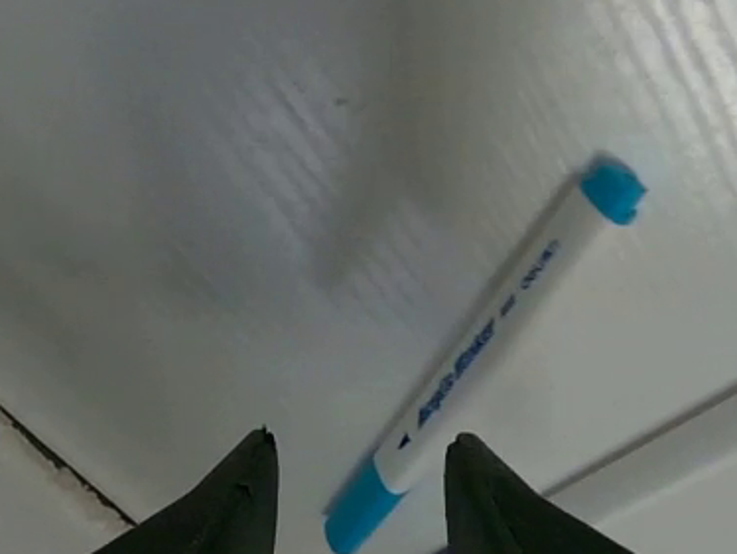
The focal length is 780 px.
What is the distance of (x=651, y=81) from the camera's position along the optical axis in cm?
14.3

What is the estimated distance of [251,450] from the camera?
129 millimetres

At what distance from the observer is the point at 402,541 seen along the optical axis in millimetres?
210

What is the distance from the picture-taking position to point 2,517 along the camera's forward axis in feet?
0.718

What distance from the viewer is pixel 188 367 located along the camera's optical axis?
0.619ft

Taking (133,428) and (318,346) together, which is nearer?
(318,346)

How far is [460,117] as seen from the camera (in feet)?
0.493

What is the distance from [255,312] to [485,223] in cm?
5.7

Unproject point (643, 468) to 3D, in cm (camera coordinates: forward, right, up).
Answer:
(18.6, 6.7, -4.7)

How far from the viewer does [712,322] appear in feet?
0.541

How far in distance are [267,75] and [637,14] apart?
0.223ft

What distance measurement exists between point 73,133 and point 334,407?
0.279ft

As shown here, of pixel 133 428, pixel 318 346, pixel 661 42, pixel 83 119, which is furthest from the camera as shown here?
pixel 133 428

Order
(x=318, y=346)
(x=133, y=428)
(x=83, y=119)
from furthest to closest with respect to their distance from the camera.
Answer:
(x=133, y=428)
(x=318, y=346)
(x=83, y=119)

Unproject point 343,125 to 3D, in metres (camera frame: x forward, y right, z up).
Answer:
(0.154, -0.005, 0.029)

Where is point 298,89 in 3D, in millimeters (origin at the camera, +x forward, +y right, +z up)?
(152, -13, 36)

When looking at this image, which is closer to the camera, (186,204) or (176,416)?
(186,204)

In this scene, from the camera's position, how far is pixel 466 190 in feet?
0.516

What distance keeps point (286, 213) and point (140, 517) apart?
109 millimetres

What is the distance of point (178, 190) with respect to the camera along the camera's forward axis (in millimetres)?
165

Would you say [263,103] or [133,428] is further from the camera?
[133,428]

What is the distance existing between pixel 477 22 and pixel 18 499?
0.176 m

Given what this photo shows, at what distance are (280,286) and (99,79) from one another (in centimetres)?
5.6
